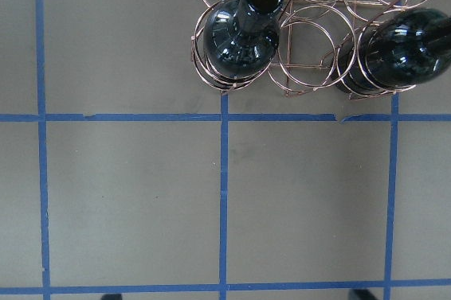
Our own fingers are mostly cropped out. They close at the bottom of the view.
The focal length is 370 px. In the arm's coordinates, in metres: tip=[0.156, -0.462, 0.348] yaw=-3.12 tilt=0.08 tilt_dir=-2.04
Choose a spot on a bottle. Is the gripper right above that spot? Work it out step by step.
Bottle: at (241, 29)
Where the gripper would land: (206, 198)
Gap right in the picture ≈ 0.024 m
Gap up in the picture ≈ 0.162 m
Picture right, in the arm's axes = (cos(yaw), sin(yaw)) = (cos(-3.12), sin(-3.12)) = (-1.000, -0.022)
Picture up, in the arm's axes = (-sin(yaw), cos(yaw)) = (0.022, -1.000)
Move = gap right · picture right + gap up · picture up = 0.024 · (-1.000, -0.022) + 0.162 · (0.022, -1.000) = (-0.020, -0.163) m
New position = tip + move = (0.156, -0.462) + (-0.020, -0.163) = (0.136, -0.625) m
Distance to move = √((-0.020)² + (-0.163)²) = 0.164 m
Lined up (within 0.02 m)? 0.164 ≥ 0.02, so no
